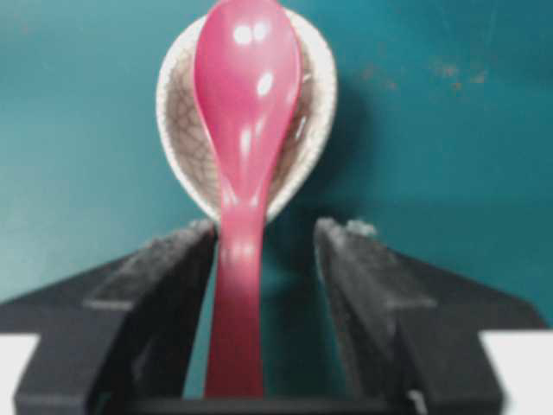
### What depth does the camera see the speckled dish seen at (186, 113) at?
approx. 0.20 meters

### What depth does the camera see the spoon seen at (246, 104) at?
approx. 0.19 meters

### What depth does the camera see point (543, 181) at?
approx. 0.20 meters

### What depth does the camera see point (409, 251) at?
approx. 0.19 meters

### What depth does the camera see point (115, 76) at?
approx. 0.23 meters

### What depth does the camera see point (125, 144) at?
approx. 0.22 meters

